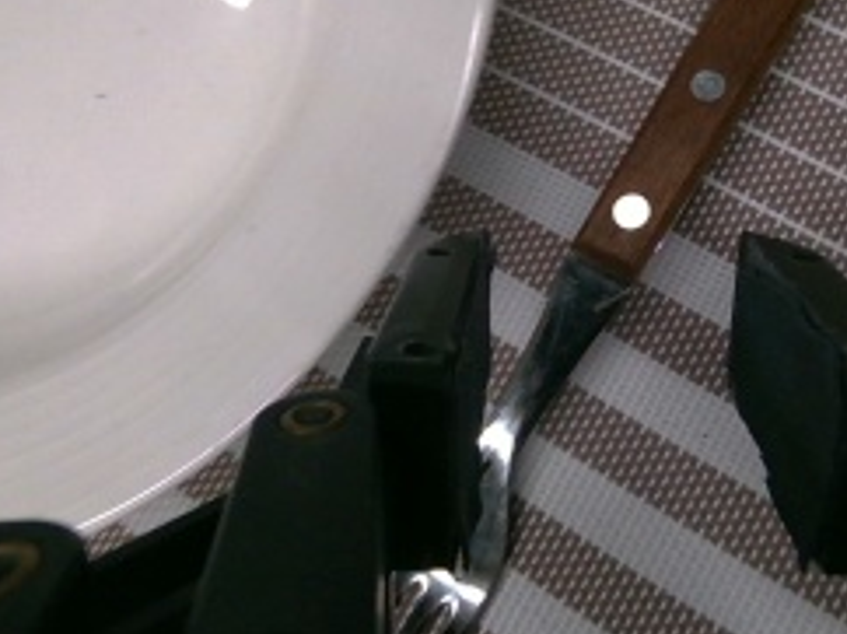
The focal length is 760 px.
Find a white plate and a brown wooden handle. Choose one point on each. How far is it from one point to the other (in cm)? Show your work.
White plate: pixel (145, 15), depth ≈ 16.1 cm
Brown wooden handle: pixel (747, 26), depth ≈ 14.3 cm
Gap in the image plane ≈ 12.3 cm
Depth gap = 16.1 - 14.3 = 1.8 cm
Total distance = √(gap in the image plane² + depth gap²) = √(12.3² + 1.8²) = 12.4 cm
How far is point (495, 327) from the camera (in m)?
0.147
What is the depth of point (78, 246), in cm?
15.3
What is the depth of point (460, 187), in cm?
15.3
